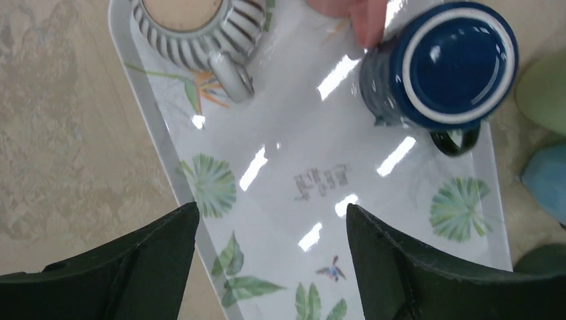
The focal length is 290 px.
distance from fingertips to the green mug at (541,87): 24.8 centimetres.
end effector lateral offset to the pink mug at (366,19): 6.6 centimetres right.
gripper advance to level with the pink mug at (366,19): 13.4 centimetres.
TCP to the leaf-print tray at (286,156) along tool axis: 11.6 centimetres.
